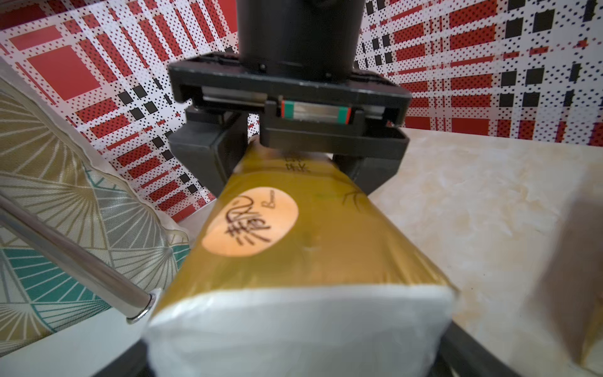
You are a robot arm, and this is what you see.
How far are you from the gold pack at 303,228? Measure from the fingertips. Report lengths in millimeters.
51 millimetres.

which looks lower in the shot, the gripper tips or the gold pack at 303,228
The gripper tips.

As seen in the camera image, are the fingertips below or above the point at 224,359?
Above.

